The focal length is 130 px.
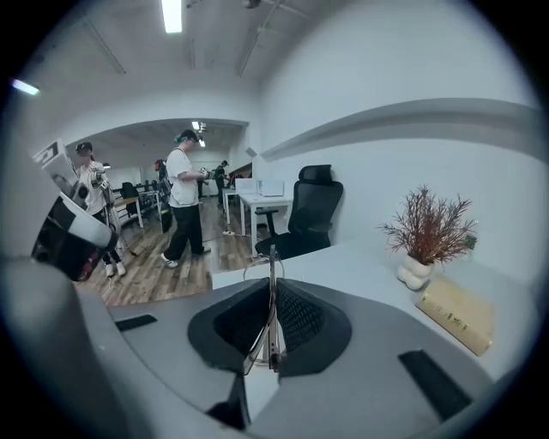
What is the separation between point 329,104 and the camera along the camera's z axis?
0.798 meters

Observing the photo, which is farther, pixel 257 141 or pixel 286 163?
pixel 257 141

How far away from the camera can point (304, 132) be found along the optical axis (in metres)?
1.143

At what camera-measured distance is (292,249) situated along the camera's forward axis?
1.070 meters

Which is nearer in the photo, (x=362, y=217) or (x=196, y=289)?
(x=362, y=217)

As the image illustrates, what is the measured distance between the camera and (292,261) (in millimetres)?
396

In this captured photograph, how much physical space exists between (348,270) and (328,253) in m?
0.104

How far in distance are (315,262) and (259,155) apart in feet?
7.835

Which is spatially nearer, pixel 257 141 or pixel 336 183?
pixel 336 183

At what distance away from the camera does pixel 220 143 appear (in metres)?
4.289

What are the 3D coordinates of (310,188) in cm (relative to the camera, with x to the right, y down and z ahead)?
(35.3, -28.5, 119.5)

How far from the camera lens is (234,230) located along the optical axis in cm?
254.4

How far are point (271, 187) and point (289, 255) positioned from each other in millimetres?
1126

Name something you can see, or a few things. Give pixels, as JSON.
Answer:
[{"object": "glasses", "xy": [273, 256]}, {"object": "dried plant", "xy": [427, 227]}, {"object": "wooden block", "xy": [455, 313]}]

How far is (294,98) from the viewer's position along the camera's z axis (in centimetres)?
117.7

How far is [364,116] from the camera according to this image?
631 mm

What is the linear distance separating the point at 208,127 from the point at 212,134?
1.638 ft

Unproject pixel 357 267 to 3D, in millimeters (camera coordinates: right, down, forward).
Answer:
(263, 158, 354)
